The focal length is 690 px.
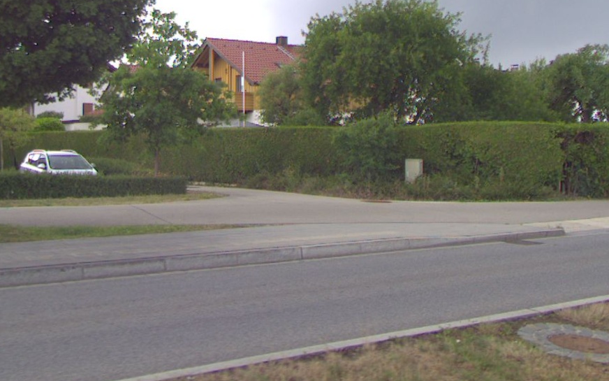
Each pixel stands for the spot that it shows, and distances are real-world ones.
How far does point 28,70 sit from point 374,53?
15702 mm

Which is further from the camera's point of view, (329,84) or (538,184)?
(329,84)

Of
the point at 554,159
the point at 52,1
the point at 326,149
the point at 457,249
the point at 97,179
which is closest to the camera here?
the point at 52,1

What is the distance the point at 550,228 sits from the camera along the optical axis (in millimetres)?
13379

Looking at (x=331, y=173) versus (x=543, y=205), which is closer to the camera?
(x=543, y=205)

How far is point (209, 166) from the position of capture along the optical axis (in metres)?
27.4

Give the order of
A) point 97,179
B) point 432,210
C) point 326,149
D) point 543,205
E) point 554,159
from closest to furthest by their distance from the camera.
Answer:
1. point 432,210
2. point 543,205
3. point 97,179
4. point 554,159
5. point 326,149

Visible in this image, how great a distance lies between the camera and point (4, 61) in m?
8.55

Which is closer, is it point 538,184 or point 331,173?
point 538,184

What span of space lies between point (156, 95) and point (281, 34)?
27011mm

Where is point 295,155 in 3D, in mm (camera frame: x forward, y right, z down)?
(24192, -335, -1178)

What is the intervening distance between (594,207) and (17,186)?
44.6 ft

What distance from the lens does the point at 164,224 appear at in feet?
37.5

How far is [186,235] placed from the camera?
32.7 ft

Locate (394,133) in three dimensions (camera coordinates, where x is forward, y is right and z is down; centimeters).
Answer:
(2155, 267, -168)

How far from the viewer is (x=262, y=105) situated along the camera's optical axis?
3290cm

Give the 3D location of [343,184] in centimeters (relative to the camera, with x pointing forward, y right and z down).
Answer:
(2027, 106, -16)

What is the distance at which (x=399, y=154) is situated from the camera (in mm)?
21699

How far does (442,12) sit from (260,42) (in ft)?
67.3

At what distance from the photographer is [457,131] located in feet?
67.4

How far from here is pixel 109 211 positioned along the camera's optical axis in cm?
1290

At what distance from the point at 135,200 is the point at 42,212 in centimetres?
271

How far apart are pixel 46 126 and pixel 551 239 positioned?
94.9ft
